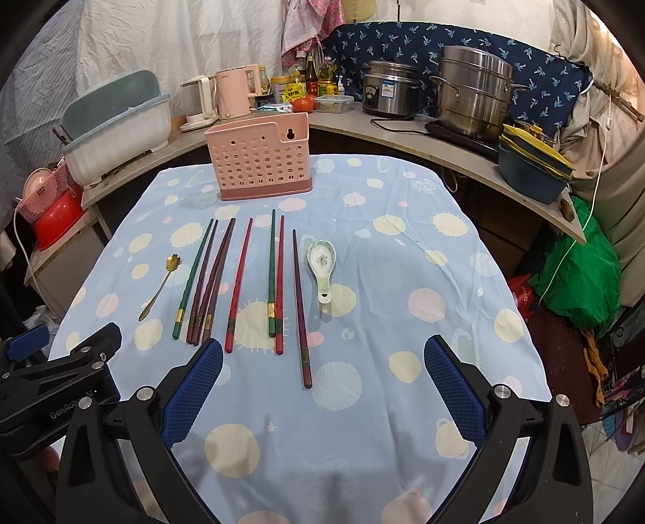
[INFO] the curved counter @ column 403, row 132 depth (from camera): 72.7 centimeters
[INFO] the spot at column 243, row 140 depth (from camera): 37.4 centimeters
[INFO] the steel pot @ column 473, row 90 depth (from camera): 51.9 centimeters
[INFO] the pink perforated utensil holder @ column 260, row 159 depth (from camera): 40.3 centimeters
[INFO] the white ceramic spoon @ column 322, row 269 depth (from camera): 31.9 centimeters
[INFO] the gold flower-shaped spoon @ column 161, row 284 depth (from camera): 30.5 centimeters
